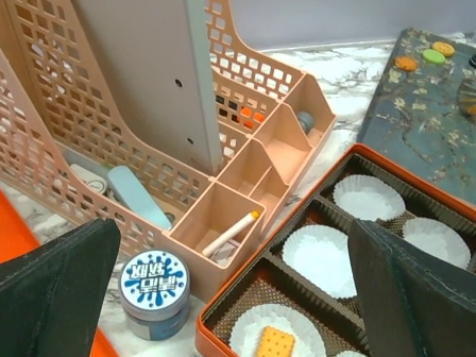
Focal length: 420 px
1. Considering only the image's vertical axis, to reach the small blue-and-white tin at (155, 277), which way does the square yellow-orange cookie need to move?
up
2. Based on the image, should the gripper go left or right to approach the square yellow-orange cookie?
right
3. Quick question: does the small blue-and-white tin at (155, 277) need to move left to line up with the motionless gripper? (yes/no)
no
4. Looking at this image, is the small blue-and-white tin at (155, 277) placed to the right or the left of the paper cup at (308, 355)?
left
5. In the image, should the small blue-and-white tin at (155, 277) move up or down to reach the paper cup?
down
